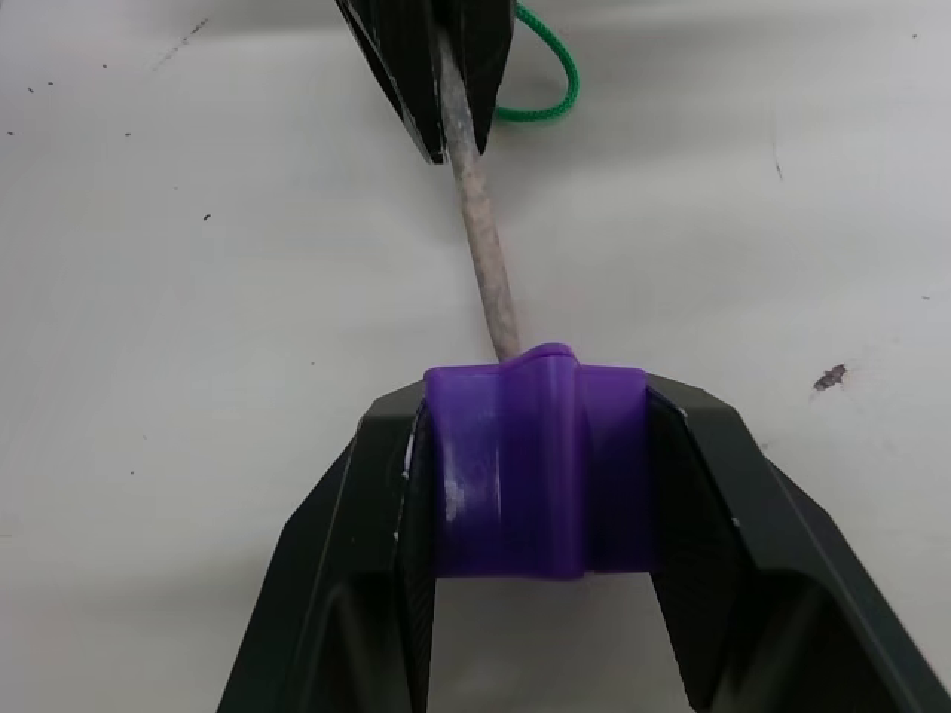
**Question:** The purple block: how wide?
[1] 4.7 cm
[2] 2.8 cm
**Answer:** [2]

**Question:** What distance separates the purple block from the camera?
[1] 7.4 cm
[2] 11.5 cm
[3] 17.8 cm
**Answer:** [1]

